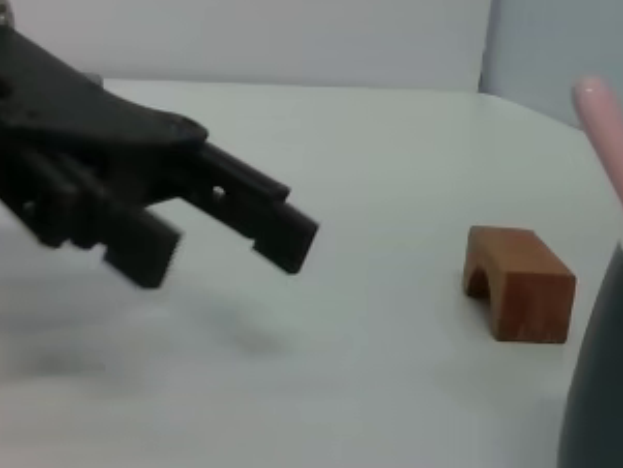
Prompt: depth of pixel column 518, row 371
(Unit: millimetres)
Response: 459 mm

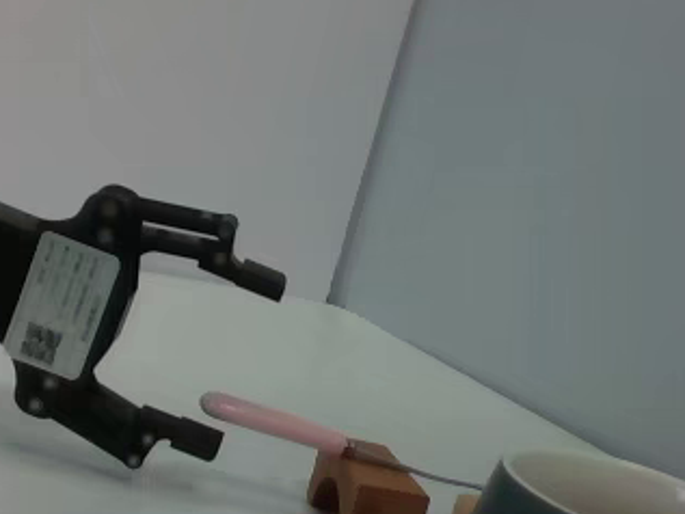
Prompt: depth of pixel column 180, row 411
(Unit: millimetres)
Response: 614 mm

